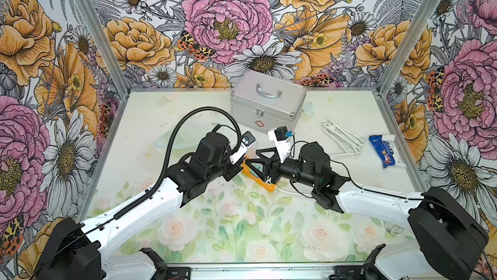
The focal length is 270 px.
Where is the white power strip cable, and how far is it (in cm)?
(351, 144), 103.1 cm
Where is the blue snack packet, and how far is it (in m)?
(384, 149), 0.997 m
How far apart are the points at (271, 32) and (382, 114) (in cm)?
59.2
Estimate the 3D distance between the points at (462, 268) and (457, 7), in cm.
78.1
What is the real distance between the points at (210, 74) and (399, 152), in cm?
83.7
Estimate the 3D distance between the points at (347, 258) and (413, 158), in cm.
51.2
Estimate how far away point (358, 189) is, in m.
0.597
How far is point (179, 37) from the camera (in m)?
1.065
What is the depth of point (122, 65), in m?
1.177
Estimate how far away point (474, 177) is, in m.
0.790
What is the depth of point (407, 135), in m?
1.113
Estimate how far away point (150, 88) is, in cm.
127.6
